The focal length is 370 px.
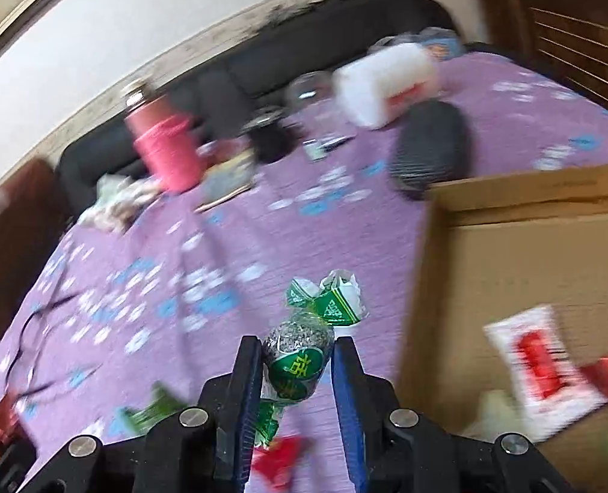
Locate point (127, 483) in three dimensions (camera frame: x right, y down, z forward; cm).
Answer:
(-3.6, 4.9, 5.9)

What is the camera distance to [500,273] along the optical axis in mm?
216

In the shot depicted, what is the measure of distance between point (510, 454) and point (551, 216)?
0.23 meters

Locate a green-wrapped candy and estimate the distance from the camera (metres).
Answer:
(298,365), 0.107 metres

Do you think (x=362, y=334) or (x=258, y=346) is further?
(x=362, y=334)

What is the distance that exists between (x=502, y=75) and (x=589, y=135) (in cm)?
20.6

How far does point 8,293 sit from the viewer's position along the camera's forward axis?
114.5 centimetres

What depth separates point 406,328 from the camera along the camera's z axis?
0.18 meters

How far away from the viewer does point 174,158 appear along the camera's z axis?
1.687ft

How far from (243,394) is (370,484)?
3.8cm

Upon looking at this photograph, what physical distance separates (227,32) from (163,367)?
1.55 metres

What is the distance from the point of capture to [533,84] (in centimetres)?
36.4

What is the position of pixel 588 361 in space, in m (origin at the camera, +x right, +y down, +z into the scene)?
(0.152, 0.060, 0.146)

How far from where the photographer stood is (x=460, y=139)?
0.30 m

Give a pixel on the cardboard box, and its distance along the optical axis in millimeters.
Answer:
(539, 197), 222 millimeters

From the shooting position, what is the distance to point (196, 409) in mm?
78

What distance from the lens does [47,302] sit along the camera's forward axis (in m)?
0.46

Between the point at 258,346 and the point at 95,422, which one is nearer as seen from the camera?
the point at 258,346

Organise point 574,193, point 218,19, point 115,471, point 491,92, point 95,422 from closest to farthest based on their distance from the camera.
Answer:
point 115,471 < point 574,193 < point 95,422 < point 491,92 < point 218,19
